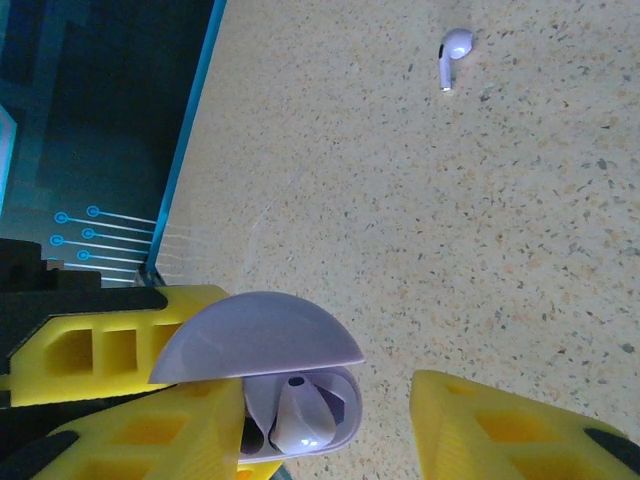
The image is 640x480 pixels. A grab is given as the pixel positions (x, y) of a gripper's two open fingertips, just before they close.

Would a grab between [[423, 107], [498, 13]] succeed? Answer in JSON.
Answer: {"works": false, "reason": "slips"}

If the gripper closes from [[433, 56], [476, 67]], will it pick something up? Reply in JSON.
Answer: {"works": true}

